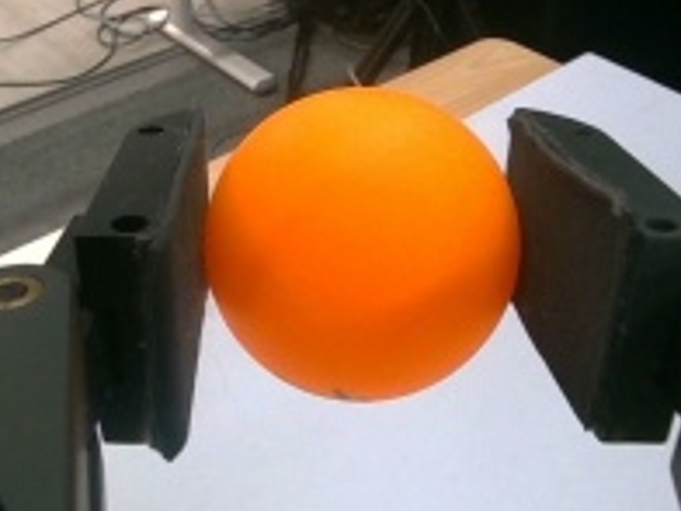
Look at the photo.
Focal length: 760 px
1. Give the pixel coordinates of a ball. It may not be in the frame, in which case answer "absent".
[359, 241]
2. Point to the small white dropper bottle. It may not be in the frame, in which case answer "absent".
absent
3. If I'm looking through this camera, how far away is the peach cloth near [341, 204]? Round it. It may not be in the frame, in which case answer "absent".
absent
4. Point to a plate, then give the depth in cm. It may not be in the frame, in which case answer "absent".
absent
